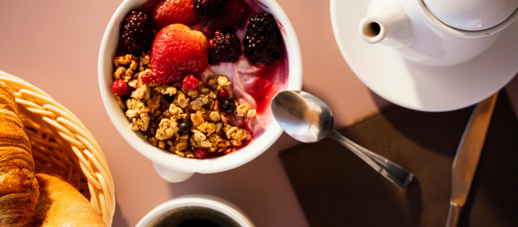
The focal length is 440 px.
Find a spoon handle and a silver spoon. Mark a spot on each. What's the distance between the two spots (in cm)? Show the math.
Spoon handle: at (377, 162), depth ≈ 30.9 cm
Silver spoon: at (320, 127), depth ≈ 28.4 cm
Gap across the image ≈ 5.0 cm
Depth gap = 30.9 - 28.4 = 2.5 cm
Straight-line distance = √(gap across the image² + depth gap²) = √(5.0² + 2.5²) = 5.6 cm
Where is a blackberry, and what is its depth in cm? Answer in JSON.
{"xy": [262, 40], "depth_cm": 26.6}
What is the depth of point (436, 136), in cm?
31.3
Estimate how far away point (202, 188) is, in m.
0.316
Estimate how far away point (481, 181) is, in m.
0.312
